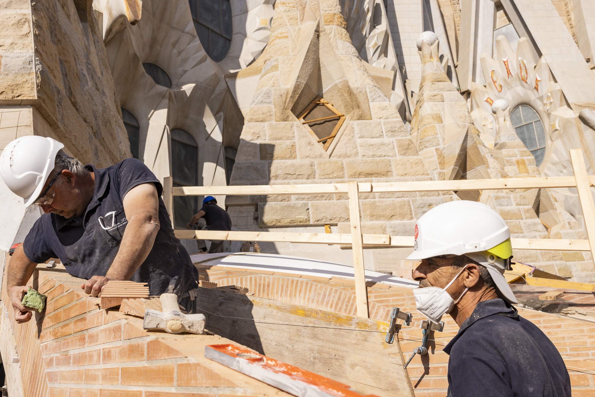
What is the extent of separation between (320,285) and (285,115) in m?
4.48

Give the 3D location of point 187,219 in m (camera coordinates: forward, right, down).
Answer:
(12.90, -2.74, 0.52)

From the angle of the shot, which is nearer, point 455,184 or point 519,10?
point 455,184

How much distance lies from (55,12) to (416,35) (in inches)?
963

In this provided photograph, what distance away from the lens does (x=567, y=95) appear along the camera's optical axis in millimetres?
23915

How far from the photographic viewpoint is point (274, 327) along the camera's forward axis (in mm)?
3034

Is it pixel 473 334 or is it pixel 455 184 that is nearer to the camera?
pixel 473 334

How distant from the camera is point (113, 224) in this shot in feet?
7.31

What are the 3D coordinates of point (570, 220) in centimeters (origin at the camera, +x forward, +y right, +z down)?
(1483, 752, 62)

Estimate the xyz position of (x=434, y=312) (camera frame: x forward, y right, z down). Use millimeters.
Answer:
(1590, 411, 341)

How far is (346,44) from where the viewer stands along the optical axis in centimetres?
906

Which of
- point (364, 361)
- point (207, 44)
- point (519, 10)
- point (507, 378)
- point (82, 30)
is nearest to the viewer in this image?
point (507, 378)

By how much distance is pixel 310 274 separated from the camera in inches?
159

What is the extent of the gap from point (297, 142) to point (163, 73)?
308 inches

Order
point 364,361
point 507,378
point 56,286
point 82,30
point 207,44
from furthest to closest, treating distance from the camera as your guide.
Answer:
point 207,44 → point 82,30 → point 364,361 → point 56,286 → point 507,378

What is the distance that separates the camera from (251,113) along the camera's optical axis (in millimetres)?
7817

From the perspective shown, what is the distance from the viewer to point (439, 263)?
160cm

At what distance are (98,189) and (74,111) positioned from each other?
2454 mm

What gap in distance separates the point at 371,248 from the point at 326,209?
0.80 meters

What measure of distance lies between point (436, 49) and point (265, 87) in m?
5.56

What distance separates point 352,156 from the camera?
25.4ft

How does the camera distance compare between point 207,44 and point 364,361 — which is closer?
point 364,361

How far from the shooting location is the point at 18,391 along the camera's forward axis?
2490 mm
